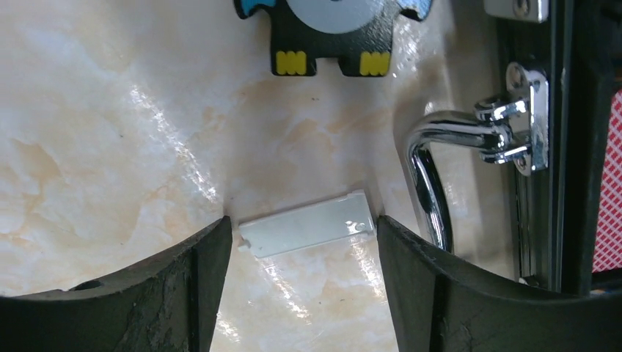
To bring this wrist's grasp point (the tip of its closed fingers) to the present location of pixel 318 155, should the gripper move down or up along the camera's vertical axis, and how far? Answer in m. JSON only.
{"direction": "up", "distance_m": 0.030}

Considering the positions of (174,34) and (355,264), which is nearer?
(174,34)

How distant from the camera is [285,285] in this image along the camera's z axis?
174 millimetres

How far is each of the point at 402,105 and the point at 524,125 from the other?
43 millimetres

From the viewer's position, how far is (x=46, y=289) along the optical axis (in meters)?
0.174

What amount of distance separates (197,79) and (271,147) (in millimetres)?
37

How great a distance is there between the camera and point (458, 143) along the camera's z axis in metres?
0.102

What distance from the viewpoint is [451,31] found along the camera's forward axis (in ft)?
0.350

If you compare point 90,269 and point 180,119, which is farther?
point 90,269

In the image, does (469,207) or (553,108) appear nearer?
(553,108)

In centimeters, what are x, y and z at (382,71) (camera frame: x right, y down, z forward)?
(2.2, -3.2, 9.6)

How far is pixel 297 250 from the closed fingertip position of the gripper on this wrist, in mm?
20

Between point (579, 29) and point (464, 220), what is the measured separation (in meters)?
0.096

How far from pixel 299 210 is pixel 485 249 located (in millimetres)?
98

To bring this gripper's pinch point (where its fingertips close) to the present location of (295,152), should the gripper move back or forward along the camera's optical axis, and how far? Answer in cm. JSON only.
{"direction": "back", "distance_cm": 1.8}

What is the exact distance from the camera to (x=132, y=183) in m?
0.138

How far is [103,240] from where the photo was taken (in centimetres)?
15.5

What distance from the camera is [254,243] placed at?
0.516 feet

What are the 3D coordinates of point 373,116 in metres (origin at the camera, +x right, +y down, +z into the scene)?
(0.024, -0.024, 0.122)

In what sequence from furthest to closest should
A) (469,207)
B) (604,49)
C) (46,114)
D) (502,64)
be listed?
(469,207) > (46,114) > (502,64) > (604,49)

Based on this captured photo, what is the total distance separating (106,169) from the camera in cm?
13.4

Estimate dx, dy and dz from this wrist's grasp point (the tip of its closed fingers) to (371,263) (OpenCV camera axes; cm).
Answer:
(3.6, 2.4, 1.7)

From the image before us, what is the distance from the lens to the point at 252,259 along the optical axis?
0.535 ft

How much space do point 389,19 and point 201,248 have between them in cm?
9.1

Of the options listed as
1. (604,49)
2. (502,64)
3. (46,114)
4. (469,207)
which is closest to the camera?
(604,49)

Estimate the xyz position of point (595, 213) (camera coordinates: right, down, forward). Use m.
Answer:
(0.087, 0.011, 0.096)

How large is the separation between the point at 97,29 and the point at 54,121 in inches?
1.69
